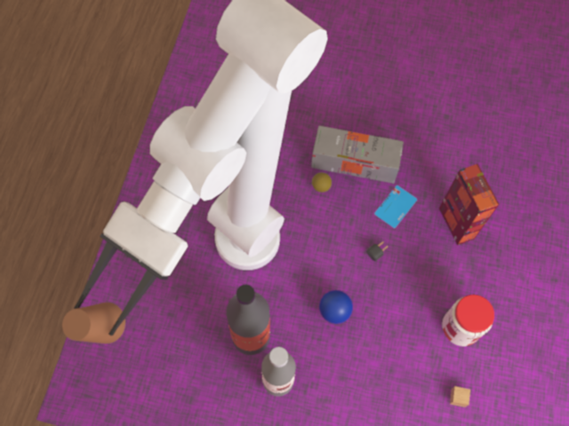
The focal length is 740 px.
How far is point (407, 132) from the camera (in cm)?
164.4
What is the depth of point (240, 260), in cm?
148.6
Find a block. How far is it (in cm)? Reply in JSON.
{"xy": [460, 397], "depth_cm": 139.2}
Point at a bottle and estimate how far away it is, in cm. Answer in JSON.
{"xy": [278, 372], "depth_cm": 126.0}
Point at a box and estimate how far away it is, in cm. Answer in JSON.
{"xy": [356, 154], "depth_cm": 154.0}
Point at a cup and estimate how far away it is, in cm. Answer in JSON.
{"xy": [93, 323], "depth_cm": 111.0}
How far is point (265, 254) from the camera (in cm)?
149.2
